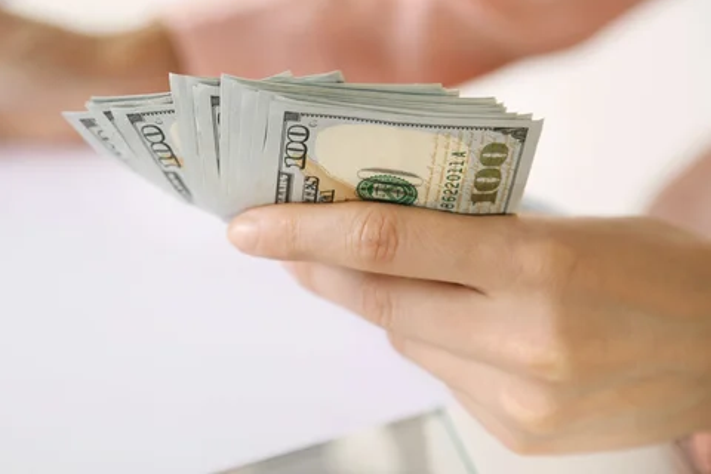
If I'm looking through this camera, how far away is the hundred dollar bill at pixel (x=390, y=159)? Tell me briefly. The depth of the hundred dollar bill at pixel (x=390, y=159) is 30.4 cm.
